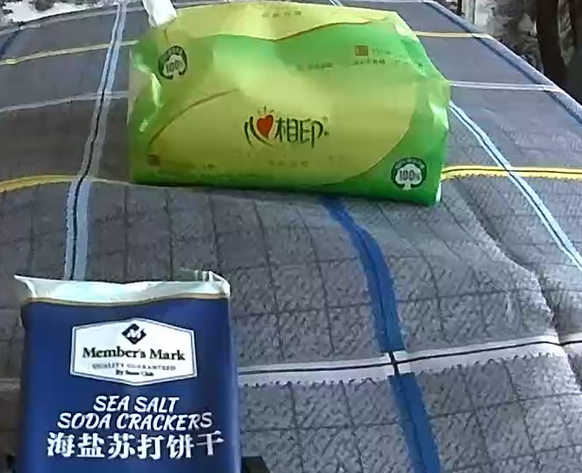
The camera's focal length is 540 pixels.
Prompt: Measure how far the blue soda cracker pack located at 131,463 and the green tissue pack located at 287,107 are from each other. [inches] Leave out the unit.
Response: 5.6

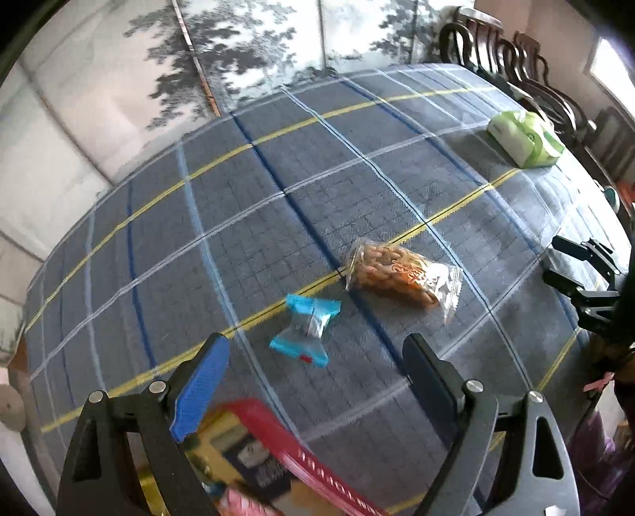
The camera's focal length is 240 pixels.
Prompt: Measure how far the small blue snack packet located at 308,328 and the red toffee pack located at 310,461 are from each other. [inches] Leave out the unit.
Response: 4.0

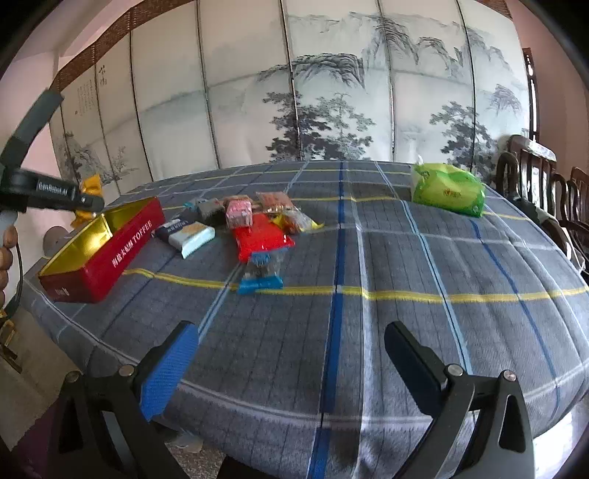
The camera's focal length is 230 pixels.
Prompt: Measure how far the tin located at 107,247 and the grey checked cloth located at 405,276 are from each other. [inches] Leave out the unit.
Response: 13.7

